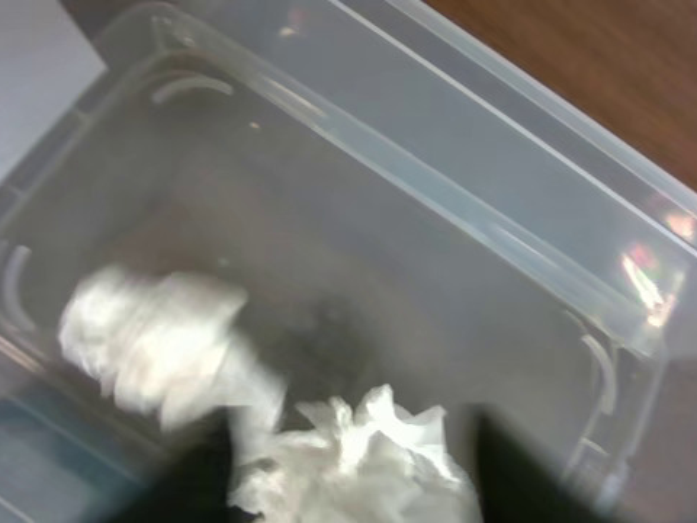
Does the TCP fall short of the white tissue wad at column 359, row 471 after 2 centimeters along its heading? (yes/no) yes
gripper axis vs the white tissue wad at column 359, row 471: inside 4 centimeters? (yes/no) no
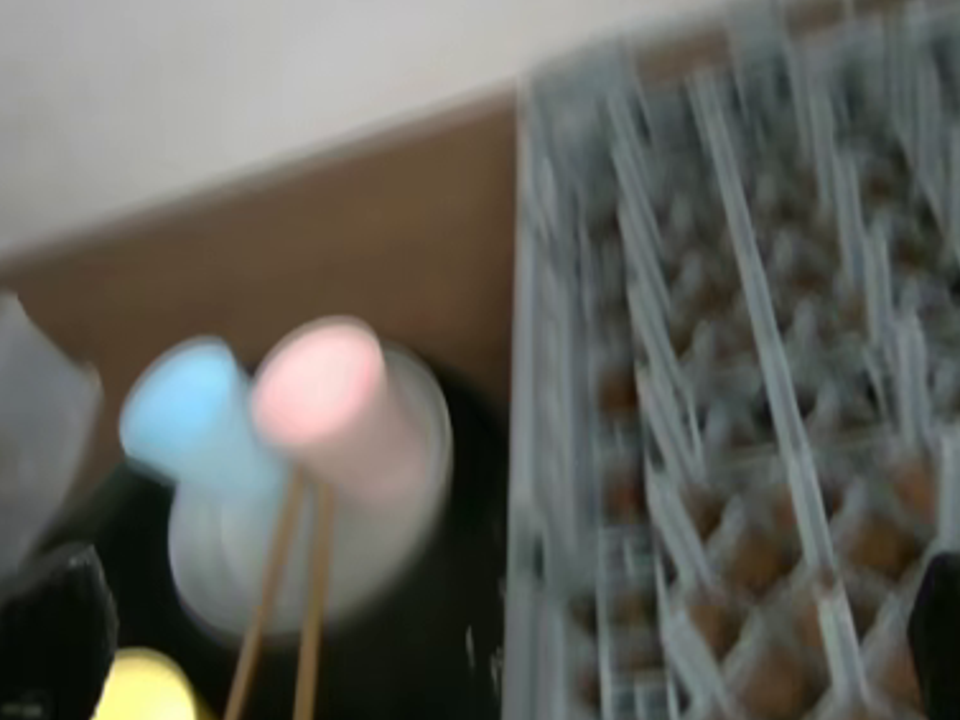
Does the TCP fall short of the blue cup at column 192, row 441 after 20 centimeters along its heading? (yes/no) yes
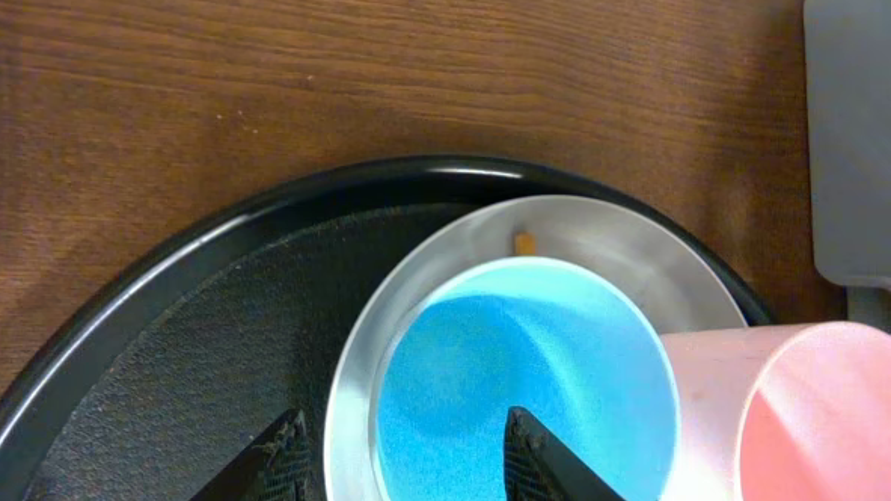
Does the TCP fall short of the pink cup after 3 centimeters along its heading? (yes/no) yes
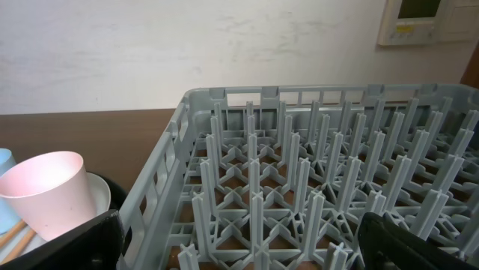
Does the TCP fall short of the pink cup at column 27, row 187 after 34 centimeters along its heading? (yes/no) no
